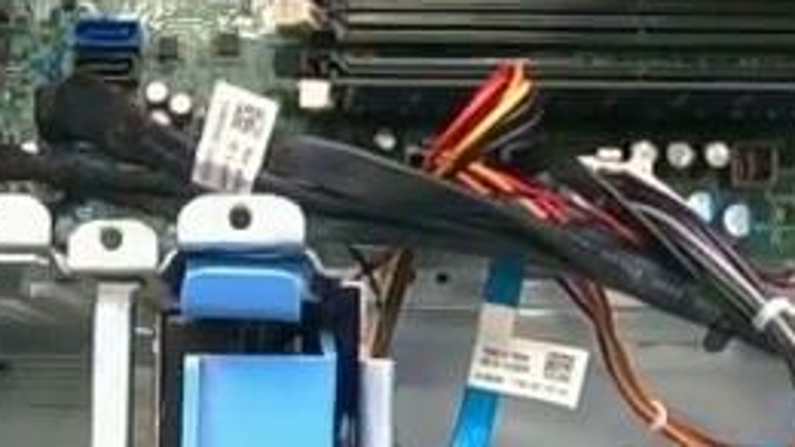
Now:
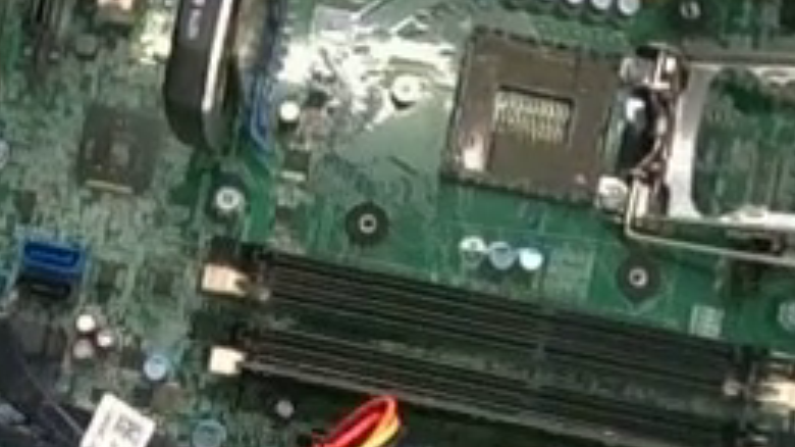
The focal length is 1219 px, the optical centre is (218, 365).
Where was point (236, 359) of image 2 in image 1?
[327, 90]
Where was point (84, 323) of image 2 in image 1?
[154, 92]
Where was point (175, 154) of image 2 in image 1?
out of view
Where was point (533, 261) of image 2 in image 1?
out of view
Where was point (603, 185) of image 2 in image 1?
out of view
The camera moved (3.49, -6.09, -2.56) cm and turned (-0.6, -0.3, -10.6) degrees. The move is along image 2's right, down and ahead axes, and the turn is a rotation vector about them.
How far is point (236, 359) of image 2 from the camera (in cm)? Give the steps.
Match in image 1: (327, 90)
Lens distortion: small
With the camera's turn undone = (327, 90) rotated by (0.6, 0.3, 10.6) degrees = (384, 102)
Disparity in y = 102 − 359 = -257 px
Pixels from centre = 102 − 365 = -263 px
Depth = (focal length × move down − pixels from centre × move ahead) / disparity = (1219 × (-6.09) − (-263) × (-2.56)) / (-257) = (-7423.71 − 673.28) / (-257) = -8096.99 / (-257) = 31.5 cm
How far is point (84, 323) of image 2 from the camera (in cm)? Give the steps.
Match in image 1: (154, 92)
Lens distortion: small
With the camera's turn undone = (154, 92) rotated by (0.6, 0.3, 10.6) degrees = (213, 72)
Disparity in y = 72 − 323 = -251 px
Pixels from centre = 72 − 365 = -293 px
Depth = (focal length × move down − pixels from centre × move ahead) / disparity = (1219 × (-6.09) − (-293) × (-2.56)) / (-251) = (-7423.71 − 750.08) / (-251) = -8173.79 / (-251) = 32.6 cm
